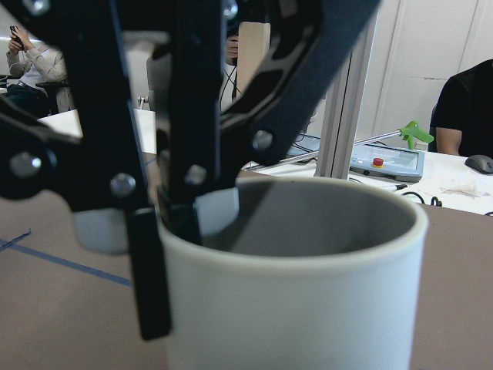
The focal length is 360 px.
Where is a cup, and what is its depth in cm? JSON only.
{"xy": [306, 284], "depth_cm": 8.7}
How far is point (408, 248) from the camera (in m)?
0.097
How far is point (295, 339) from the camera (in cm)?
9.3
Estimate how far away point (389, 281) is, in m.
0.095
